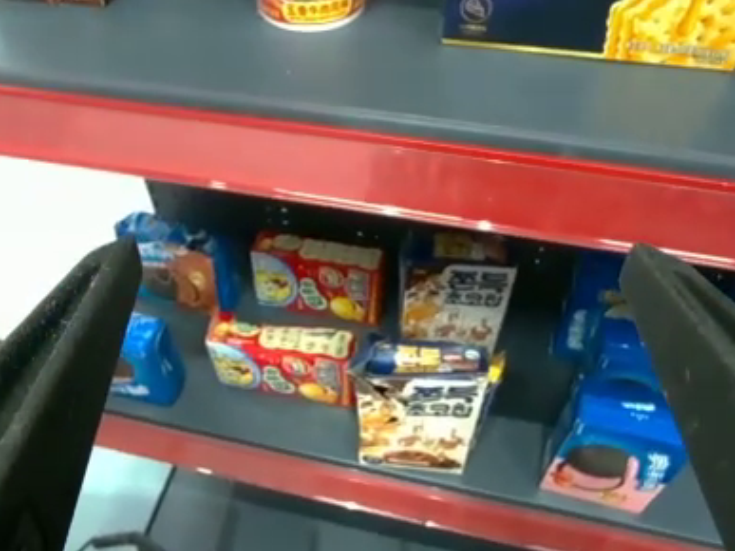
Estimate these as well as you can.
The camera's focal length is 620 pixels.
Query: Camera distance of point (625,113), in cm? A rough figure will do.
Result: Point (625,113) sits about 31 cm away.
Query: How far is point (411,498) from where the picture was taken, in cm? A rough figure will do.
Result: Point (411,498) sits about 59 cm away.
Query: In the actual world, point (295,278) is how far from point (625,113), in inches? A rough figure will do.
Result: Straight line: 17 in.
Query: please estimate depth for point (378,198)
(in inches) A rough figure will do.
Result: Approximately 12 in.
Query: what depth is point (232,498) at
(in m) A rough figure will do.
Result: 0.98 m, roughly.
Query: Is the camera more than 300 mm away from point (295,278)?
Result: Yes.
